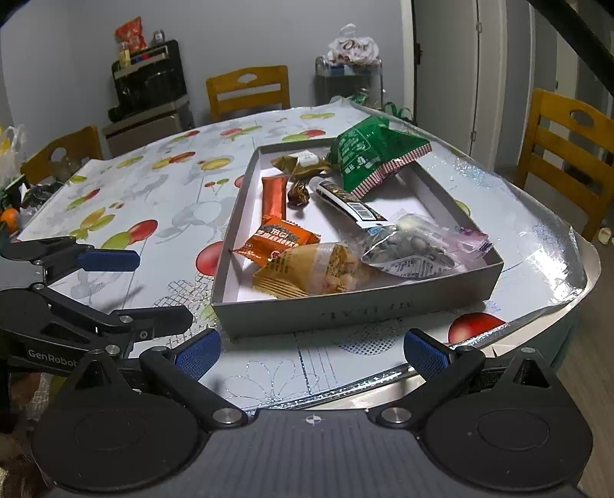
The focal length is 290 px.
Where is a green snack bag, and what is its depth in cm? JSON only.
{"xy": [369, 153], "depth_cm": 28.3}
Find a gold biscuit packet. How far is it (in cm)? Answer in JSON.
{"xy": [314, 268], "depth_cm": 16.8}
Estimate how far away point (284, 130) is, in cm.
57.3
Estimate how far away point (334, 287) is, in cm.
16.9
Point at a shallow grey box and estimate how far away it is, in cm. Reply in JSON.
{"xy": [244, 318], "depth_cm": 16.7}
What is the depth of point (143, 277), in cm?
25.0
